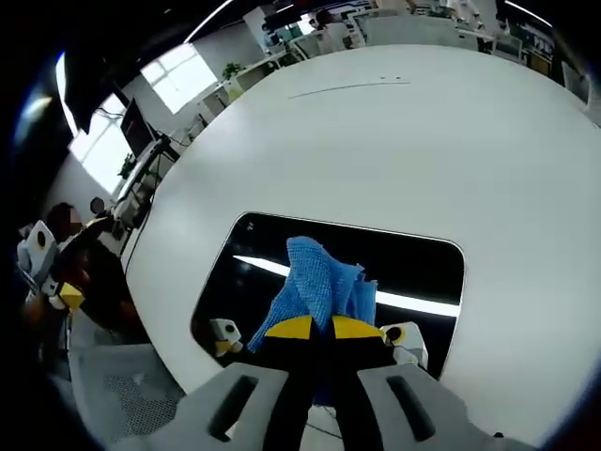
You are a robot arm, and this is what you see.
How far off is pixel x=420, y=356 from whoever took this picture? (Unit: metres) 0.089 m.
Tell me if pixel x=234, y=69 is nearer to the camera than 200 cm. No.
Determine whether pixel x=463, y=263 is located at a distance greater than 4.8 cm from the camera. Yes.
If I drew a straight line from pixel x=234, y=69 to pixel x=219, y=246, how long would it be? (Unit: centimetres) 489.9 cm.
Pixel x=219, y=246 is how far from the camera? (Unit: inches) 8.6 in.
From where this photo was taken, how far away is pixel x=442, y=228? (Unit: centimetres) 13.2 cm.
